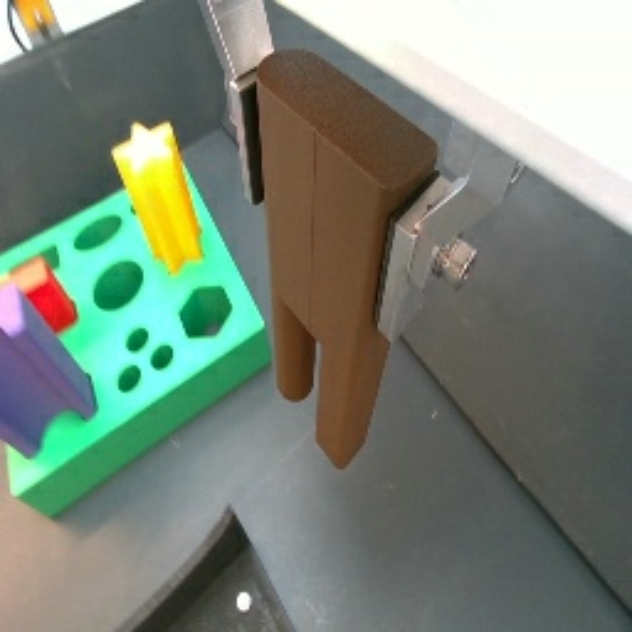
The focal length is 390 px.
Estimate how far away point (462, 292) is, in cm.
36.2
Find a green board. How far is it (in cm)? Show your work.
Location: (156, 346)
Edges: (46, 233), (157, 440)
Apparent size = √((157 − 46)² + (440 − 233)²) = 235 px
True size ≈ 23.4 cm
Distance = focal length × true size / apparent size = 390 × 23.4 / 235 = 38.8 cm
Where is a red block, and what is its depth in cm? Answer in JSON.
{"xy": [35, 280], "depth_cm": 33.8}
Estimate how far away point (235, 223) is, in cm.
50.1
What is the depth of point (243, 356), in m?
0.374
